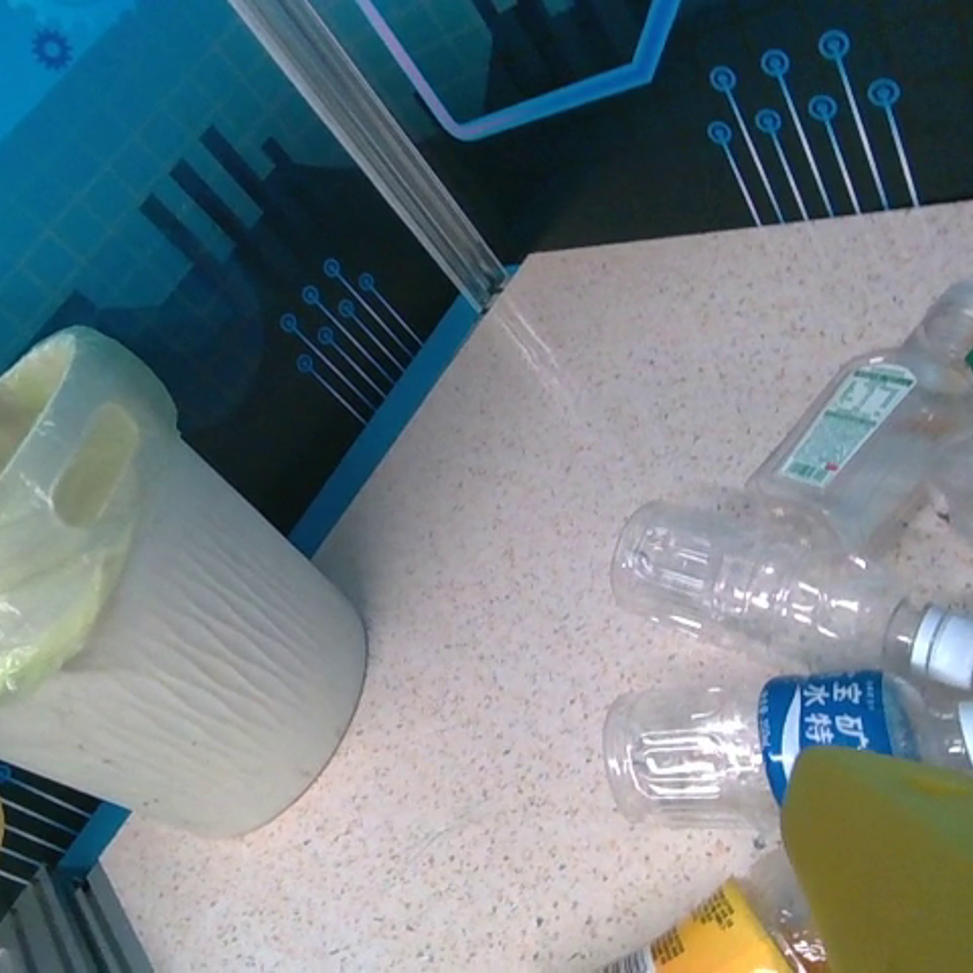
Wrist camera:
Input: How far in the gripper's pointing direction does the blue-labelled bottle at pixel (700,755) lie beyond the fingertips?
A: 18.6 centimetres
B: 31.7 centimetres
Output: A
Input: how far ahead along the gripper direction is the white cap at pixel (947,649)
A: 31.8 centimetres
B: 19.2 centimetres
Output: B
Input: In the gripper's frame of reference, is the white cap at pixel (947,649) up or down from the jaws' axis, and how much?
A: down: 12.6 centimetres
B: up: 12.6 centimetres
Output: A
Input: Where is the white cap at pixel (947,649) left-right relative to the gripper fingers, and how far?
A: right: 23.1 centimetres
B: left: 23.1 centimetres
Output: A
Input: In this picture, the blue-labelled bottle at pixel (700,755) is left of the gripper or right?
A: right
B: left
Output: A
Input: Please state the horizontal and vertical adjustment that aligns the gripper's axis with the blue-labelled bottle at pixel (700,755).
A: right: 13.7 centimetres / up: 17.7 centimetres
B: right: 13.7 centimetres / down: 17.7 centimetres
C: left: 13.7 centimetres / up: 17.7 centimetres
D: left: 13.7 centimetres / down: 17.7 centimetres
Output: B
